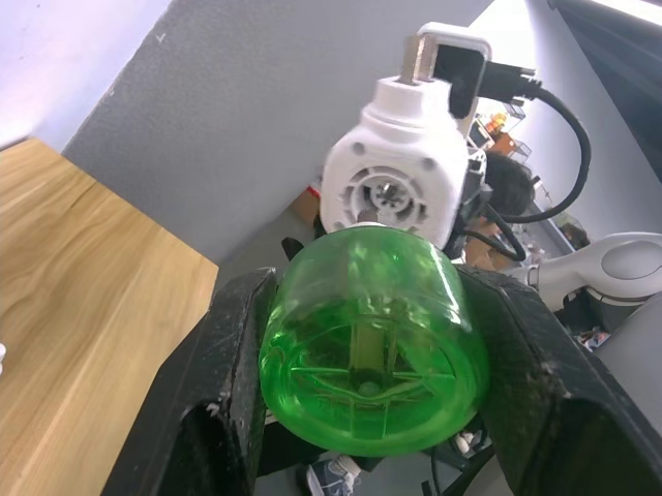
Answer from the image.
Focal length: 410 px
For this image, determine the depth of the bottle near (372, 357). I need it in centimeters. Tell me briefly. It's 7.6 cm away.
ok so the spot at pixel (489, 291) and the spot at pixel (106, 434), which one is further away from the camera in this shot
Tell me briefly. That's the spot at pixel (106, 434).
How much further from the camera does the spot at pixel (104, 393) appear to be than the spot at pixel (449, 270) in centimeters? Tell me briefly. About 24.4 cm further away.
